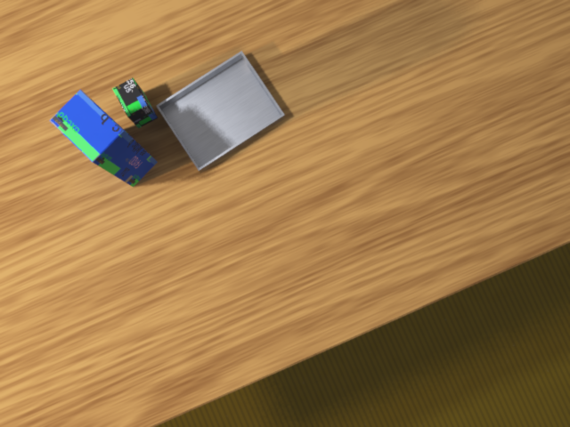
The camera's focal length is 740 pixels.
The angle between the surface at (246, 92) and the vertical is 90 deg.
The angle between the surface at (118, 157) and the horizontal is 90 deg.
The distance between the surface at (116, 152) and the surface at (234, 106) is 6.7 inches.
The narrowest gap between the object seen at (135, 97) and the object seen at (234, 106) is 0.2 inches.
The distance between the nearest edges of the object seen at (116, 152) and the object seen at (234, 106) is 1.2 inches.
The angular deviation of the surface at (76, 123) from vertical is 90 deg.
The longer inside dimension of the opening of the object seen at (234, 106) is 3.8 inches.
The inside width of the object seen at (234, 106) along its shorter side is 2.9 inches.
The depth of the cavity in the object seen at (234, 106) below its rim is 0.6 inches.
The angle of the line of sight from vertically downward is 5 deg.
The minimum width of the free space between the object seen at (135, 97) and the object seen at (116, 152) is 0.4 inches.
